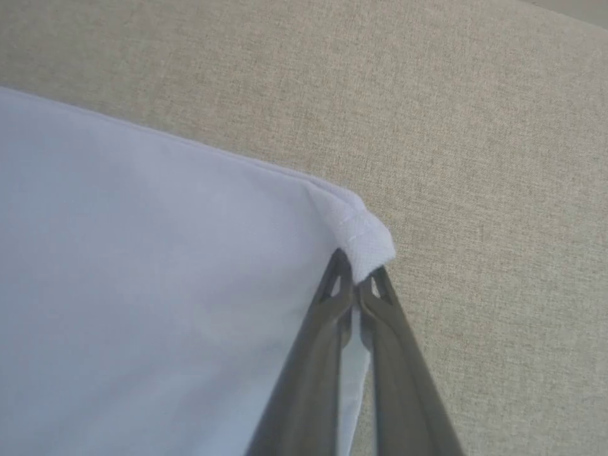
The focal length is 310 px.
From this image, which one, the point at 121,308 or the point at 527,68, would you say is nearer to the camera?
the point at 121,308

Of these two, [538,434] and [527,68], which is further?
[527,68]

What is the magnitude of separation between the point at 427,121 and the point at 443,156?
23 millimetres

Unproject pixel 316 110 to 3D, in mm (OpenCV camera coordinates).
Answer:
(7, -65, 173)

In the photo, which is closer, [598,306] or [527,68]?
[598,306]

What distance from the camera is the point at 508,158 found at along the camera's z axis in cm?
16.6

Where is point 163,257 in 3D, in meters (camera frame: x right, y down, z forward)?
(-0.062, 0.013, 0.148)

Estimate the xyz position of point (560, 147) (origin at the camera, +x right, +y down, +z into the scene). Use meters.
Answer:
(0.154, -0.049, 0.167)

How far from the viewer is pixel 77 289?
0.147 m

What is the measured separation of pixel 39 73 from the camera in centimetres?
18.0

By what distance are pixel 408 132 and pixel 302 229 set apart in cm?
8.4

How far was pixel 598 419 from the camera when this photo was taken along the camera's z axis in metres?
0.144

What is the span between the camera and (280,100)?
6.86 inches

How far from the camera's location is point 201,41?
183mm

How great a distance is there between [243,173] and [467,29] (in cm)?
17.2

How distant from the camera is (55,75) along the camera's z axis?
7.08 inches

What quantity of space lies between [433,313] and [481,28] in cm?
18.5

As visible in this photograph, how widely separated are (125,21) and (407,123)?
0.173m

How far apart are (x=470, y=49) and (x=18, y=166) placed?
0.836 ft

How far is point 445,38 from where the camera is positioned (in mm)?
184

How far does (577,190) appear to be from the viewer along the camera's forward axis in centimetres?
16.1
